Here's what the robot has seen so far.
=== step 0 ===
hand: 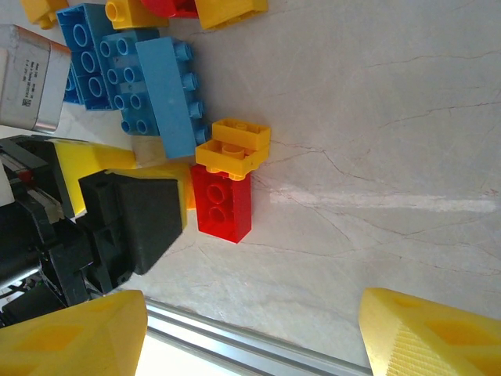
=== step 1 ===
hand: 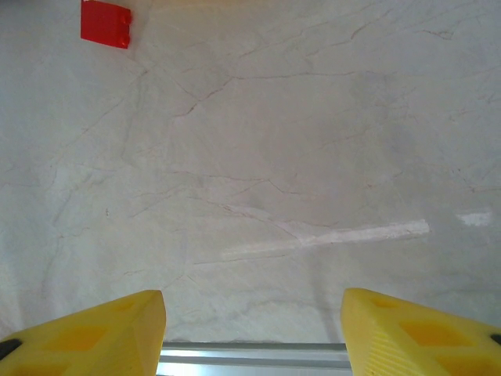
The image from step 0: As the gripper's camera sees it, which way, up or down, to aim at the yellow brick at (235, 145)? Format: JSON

{"value": "up"}

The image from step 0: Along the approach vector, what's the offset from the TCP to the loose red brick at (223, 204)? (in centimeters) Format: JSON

{"value_cm": 10.1}

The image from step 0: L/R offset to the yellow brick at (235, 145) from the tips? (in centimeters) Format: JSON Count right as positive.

{"right_cm": -0.9}

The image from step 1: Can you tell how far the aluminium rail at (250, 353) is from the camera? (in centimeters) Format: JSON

{"value_cm": 31.6}

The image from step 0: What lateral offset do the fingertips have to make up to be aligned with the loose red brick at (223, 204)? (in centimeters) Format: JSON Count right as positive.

{"right_cm": -1.7}

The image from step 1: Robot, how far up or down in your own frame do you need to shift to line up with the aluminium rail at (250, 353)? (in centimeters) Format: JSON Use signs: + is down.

{"down_cm": 22.0}

